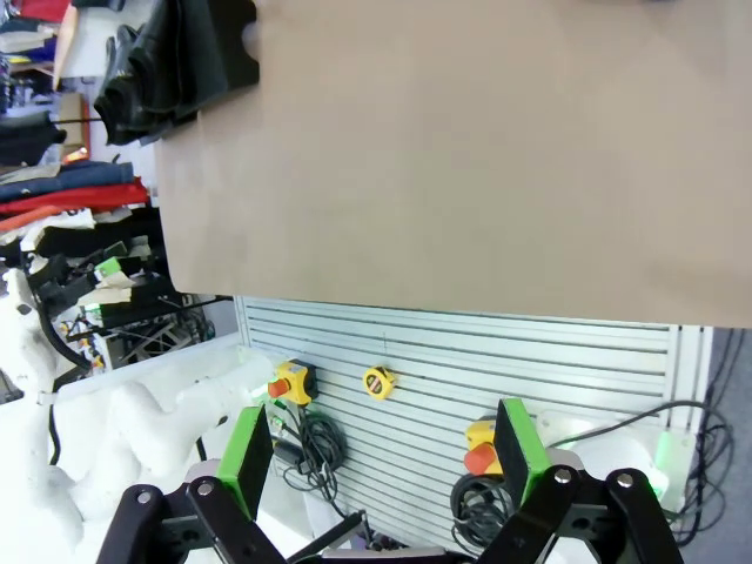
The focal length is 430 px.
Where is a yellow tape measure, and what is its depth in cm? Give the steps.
Location: (377, 378)
Edge pixels: (366, 371), (389, 393)
Size in the image = sqrt((389 - 366)^2 + (393 - 371)^2) = 32 px
Real size: about 6.0 cm
Distance = focal length * real size / size in the image = 430 * 6.0 / 32 = 80.6 cm
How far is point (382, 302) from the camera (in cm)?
56.4
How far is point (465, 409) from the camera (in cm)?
68.2
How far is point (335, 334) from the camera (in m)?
0.857
